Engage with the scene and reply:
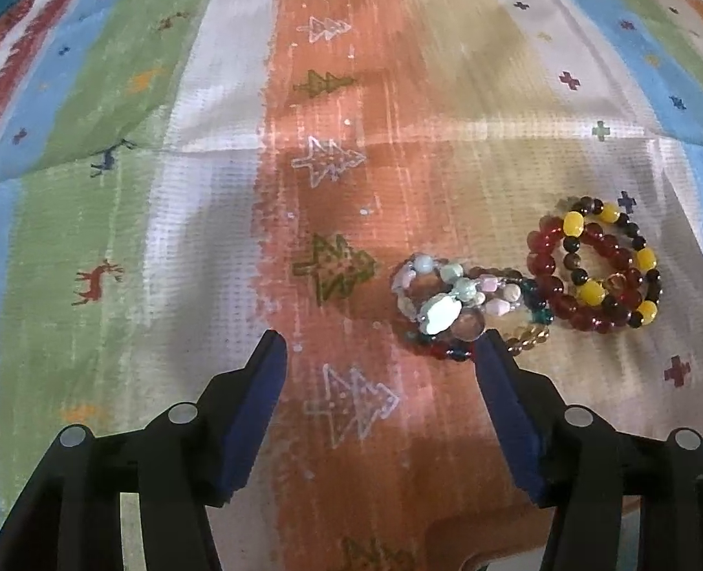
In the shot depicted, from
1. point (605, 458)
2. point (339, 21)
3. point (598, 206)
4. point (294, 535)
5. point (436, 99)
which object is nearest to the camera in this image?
point (605, 458)

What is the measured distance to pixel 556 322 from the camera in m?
0.19

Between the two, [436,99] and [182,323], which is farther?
[436,99]

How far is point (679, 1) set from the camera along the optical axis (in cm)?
34.9

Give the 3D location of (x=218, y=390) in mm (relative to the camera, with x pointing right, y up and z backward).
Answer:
(-32, -26, -90)

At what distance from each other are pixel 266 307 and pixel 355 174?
9.1cm

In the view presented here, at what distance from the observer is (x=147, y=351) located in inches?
7.13

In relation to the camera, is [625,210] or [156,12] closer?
[625,210]

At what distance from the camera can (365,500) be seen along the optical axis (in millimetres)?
160

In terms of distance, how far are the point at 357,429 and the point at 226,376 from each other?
0.305 feet

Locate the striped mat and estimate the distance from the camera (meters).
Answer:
[114,137], 0.225 meters

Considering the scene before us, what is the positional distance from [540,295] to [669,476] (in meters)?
0.15

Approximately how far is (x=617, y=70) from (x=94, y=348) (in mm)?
445

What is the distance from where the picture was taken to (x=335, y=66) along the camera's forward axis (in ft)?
0.82

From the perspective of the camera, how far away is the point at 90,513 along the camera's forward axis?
0.184ft

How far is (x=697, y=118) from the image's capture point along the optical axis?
0.25 metres

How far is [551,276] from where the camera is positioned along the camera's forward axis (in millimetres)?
197

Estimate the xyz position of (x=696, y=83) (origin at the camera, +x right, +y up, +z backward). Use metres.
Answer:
(0.377, 0.210, -0.268)
